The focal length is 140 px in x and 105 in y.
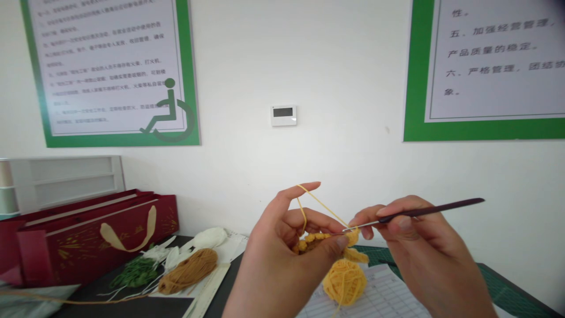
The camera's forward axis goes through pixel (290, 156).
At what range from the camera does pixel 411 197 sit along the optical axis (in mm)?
148

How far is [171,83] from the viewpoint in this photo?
1.625 feet

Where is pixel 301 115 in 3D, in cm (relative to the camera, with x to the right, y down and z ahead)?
(3.7, -17.6, 45.6)

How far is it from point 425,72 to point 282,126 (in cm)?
43.3

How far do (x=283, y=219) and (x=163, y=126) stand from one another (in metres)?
0.650

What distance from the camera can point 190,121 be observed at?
0.507 meters

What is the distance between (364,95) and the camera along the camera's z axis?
0.424 meters

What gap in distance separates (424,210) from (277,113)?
1.466 ft

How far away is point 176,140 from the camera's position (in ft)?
1.738

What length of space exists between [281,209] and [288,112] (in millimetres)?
409

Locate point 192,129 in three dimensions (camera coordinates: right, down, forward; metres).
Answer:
(-0.358, -0.130, 0.512)

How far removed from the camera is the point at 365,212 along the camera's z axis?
153 mm

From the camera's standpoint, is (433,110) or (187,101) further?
(187,101)

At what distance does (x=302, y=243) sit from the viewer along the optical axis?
14.2 cm

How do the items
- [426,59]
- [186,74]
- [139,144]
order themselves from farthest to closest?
1. [139,144]
2. [186,74]
3. [426,59]

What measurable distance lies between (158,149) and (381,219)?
75.0 centimetres

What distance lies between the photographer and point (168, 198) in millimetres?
573

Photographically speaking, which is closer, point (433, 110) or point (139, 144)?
point (433, 110)

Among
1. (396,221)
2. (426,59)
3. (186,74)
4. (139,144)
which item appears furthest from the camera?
(139,144)

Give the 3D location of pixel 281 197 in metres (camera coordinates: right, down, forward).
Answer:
(-0.008, 0.056, 0.143)

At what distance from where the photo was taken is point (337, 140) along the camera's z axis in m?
0.444

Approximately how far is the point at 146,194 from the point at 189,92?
580 millimetres
